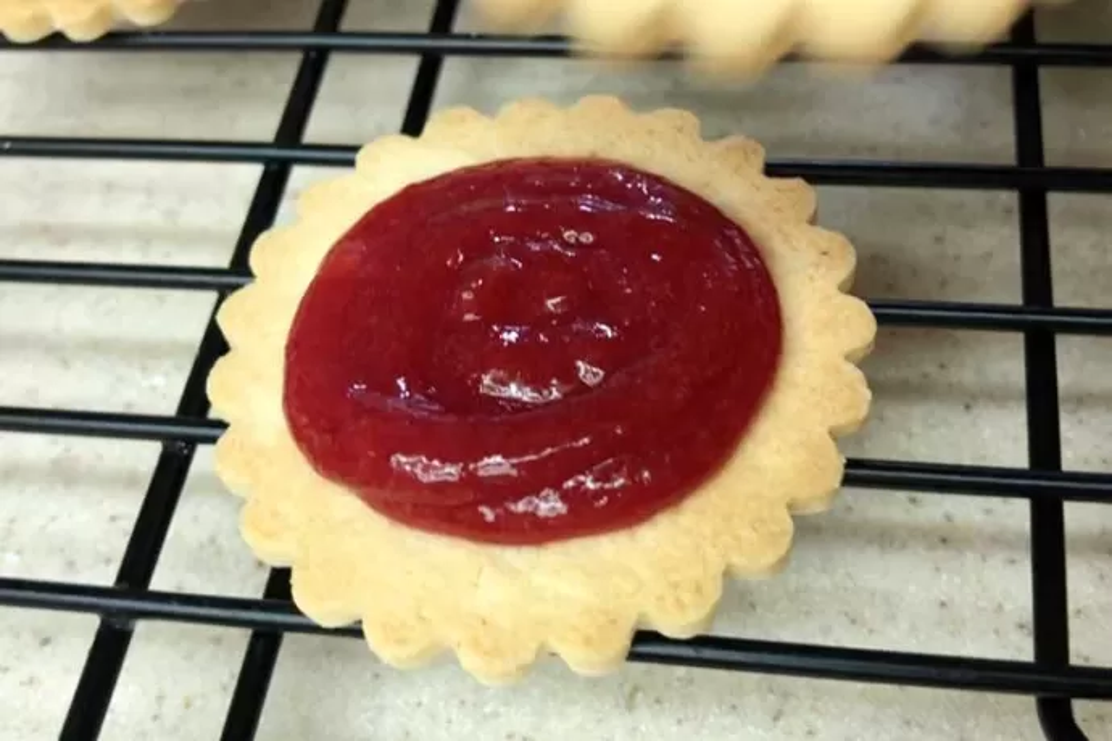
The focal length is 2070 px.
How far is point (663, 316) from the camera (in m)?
0.21
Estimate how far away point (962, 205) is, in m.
0.25
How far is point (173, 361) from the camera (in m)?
0.24
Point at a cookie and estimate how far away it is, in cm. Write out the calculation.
Location: (537, 382)
Edge pixels: (223, 479), (846, 285)
Span in pixels = √((846 − 223)² + (479 − 285)²) = 653 px
Physical span ≈ 6.4 cm
Distance = focal length × physical span / span in pixels = 2070 × 6.4 / 653 = 20.3 cm
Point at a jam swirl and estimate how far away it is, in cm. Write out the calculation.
Location: (531, 348)
Edge pixels: (284, 392), (777, 310)
Span in pixels = √((777 − 284)² + (392 − 310)²) = 500 px
Physical span ≈ 4.9 cm
Distance = focal length × physical span / span in pixels = 2070 × 4.9 / 500 = 20.3 cm
